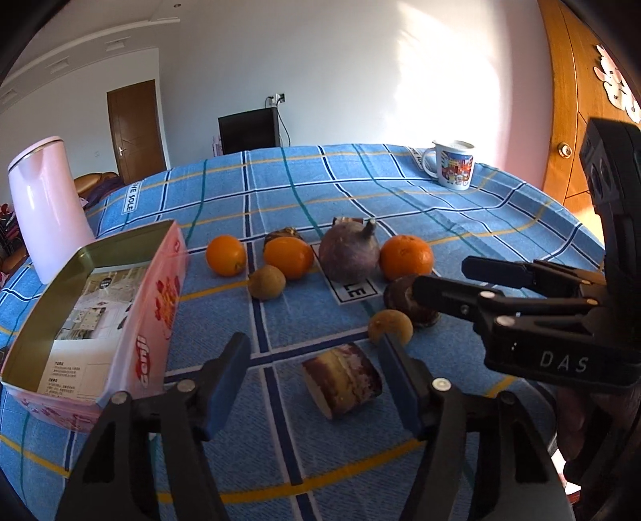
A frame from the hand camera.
**In this image, which is closer: the surface at <225, 134> or the surface at <226, 257>?
(A) the surface at <225, 134>
(B) the surface at <226, 257>**
(B)

**is the camera less than 99 mm away from the surface at <297, 234>
(A) Yes
(B) No**
(B)

**I'm trying to figure out how much farther back the surface at <313, 183> is than the surface at <268, 265>. Any idea?
(A) 225 mm
(B) 450 mm**
(A)

